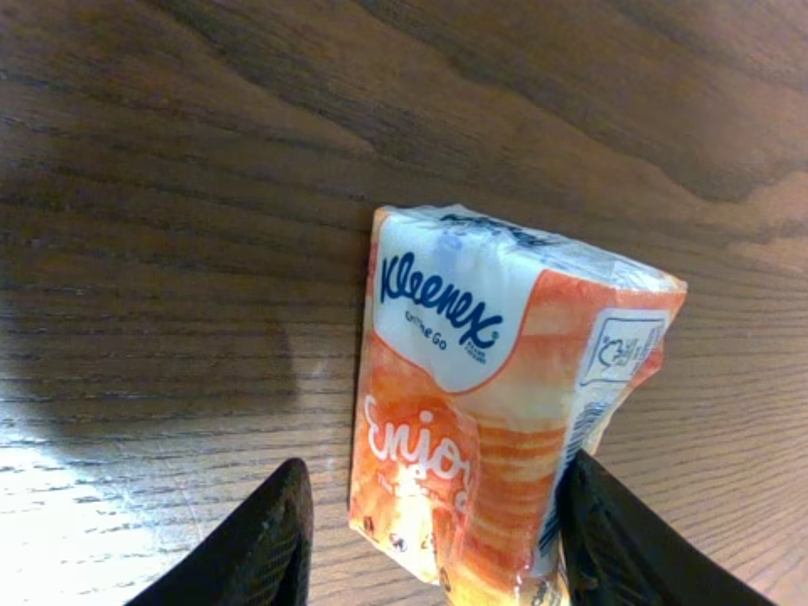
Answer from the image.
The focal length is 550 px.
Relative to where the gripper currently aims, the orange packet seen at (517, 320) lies 1cm to the right and 4cm up.
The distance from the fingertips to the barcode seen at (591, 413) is 4cm.
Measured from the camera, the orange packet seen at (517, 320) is 8cm away.
